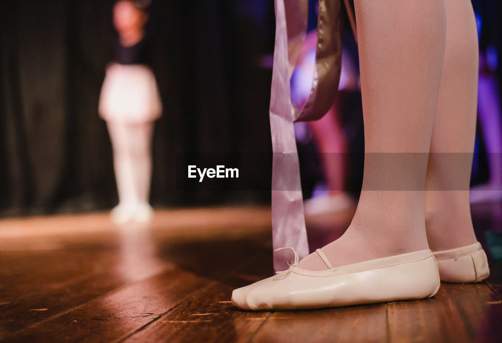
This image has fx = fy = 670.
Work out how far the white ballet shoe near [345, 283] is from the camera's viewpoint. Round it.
Around 70 cm.

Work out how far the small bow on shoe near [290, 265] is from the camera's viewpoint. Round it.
Around 71 cm.

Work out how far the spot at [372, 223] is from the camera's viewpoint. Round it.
Around 71 cm.

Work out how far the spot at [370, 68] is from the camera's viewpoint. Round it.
Around 72 cm.

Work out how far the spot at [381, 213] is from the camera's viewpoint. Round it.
Around 71 cm.

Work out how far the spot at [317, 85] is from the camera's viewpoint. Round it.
Around 80 cm.

